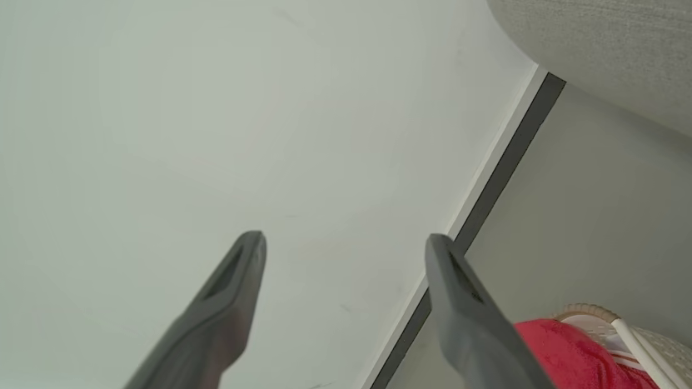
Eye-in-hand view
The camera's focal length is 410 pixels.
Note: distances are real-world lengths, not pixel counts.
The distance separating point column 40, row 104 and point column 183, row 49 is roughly 23.4 centimetres.
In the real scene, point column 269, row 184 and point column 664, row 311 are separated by 59.9 centimetres, point to point.
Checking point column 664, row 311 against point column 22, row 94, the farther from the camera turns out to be point column 22, row 94.
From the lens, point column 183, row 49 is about 60.4 centimetres away.
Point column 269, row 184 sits 72.6 centimetres from the camera.
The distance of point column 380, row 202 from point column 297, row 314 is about 32.3 centimetres.
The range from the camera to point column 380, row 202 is 77.5 centimetres.
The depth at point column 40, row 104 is 61.1 centimetres.
